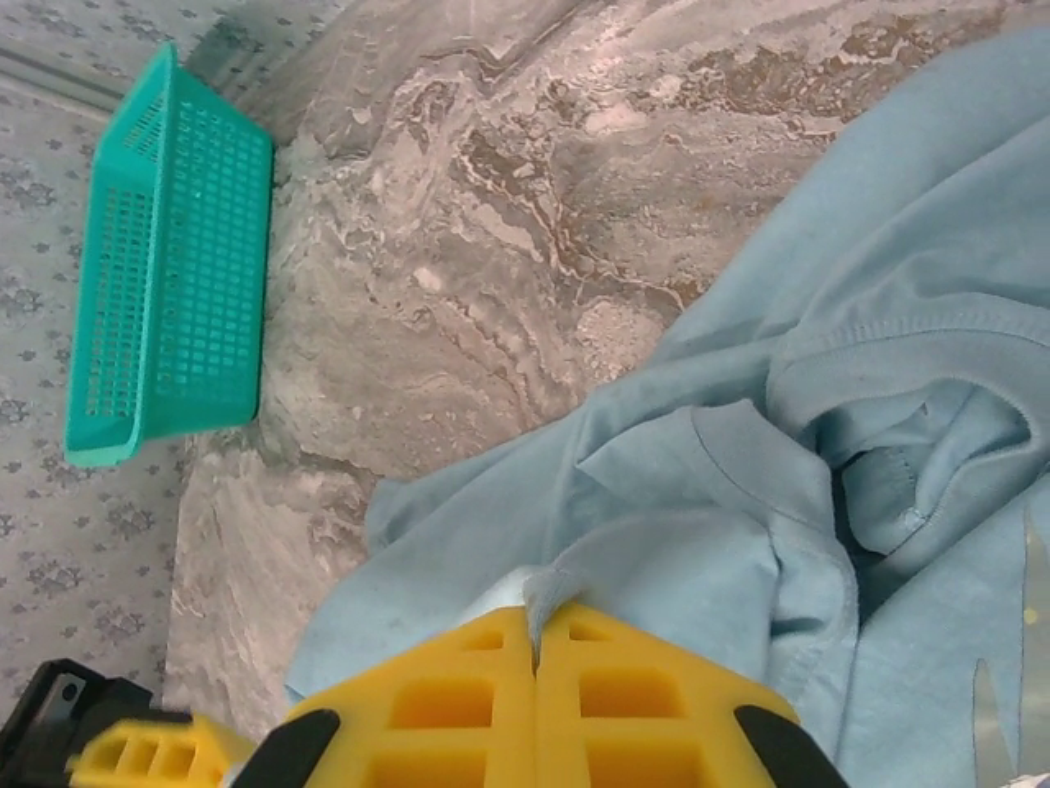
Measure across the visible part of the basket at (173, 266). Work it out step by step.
Actual span ~ 30.1 cm
Opposite edges: (160, 437), (188, 75)
Span in pixels = sqrt((188 - 160)**2 + (437 - 75)**2) = 363 px
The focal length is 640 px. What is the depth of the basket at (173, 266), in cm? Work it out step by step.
Depth = focal length * actual span / span in pixels = 640 * 30.1 / 363 = 53.1 cm
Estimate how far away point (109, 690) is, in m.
0.261
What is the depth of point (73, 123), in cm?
69.9
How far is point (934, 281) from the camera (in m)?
0.170
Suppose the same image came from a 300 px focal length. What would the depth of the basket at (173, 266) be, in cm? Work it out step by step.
Depth = focal length * actual span / span in pixels = 300 * 30.1 / 363 = 24.9 cm
